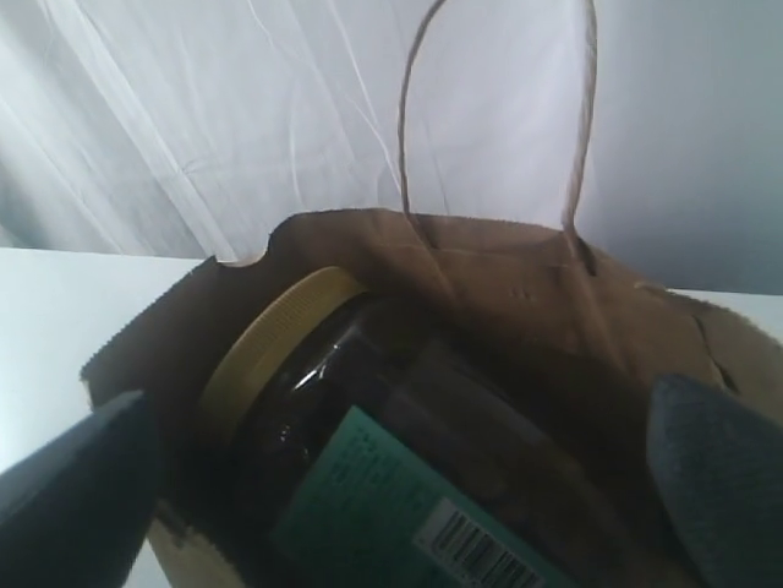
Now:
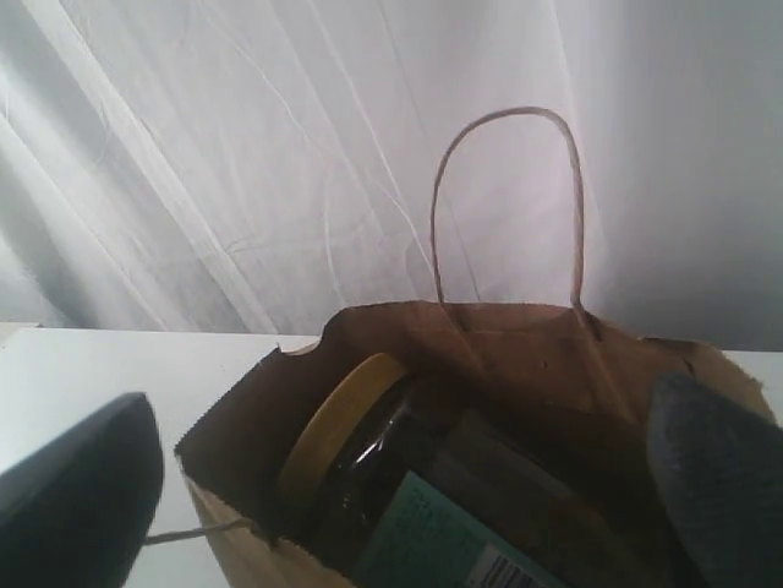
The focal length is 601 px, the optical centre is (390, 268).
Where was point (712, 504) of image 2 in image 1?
on the gripper
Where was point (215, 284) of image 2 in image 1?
[173, 208]
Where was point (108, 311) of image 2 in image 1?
[59, 233]
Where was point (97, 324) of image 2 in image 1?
[48, 246]
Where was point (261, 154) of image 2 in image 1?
[221, 60]
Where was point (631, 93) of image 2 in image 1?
out of view
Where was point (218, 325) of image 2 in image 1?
[176, 252]
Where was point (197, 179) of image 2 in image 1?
[151, 87]
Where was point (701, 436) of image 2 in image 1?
on the gripper
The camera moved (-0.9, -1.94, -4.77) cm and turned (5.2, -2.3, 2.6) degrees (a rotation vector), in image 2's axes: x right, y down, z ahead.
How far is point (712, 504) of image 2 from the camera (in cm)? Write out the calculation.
In image 1: it moves with the camera, so can't triangulate
Depth by eye ≈ 9.9 cm
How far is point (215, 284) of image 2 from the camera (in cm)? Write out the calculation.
In image 1: (173, 208)
Lens distortion: small
With the camera's turn undone = (173, 208) rotated by (-5.2, 2.3, -2.6) degrees = (200, 272)
Parallax in x = 200 − 215 = -15 px
Pixels from centre = 200 − 390 = -190 px
Depth = (focal length × move right − pixels from centre × move ahead) ÷ parallax = (601 × (-0.9) − (-190) × (-4.77)) ÷ (-15) = (-540.9 − 906.3) ÷ (-15) = -1447.2 ÷ (-15) = 96.5 cm
